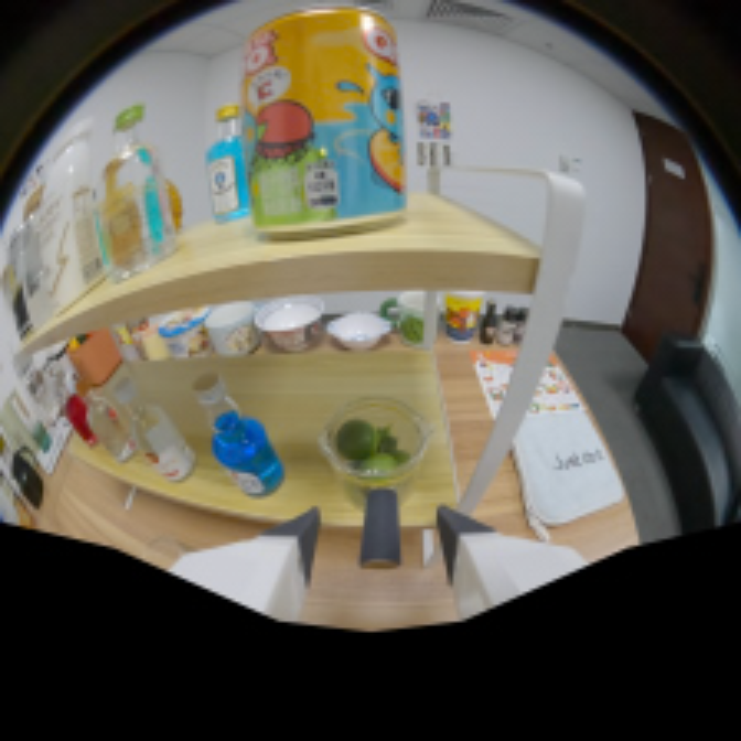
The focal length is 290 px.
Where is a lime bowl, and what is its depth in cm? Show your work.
Location: (368, 444)
Endpoints: (346, 480), (416, 410)
Size in the image = √((416 - 346)² + (480 - 410)²) = 99 px
Physical size ≈ 5.7 cm
Depth = focal length · physical size / size in the image = 290 · 5.7 / 99 = 16.7 cm
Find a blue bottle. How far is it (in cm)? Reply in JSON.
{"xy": [239, 444], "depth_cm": 16.1}
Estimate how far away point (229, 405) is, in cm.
15.4
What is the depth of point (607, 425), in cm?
121.8
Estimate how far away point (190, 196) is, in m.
1.297
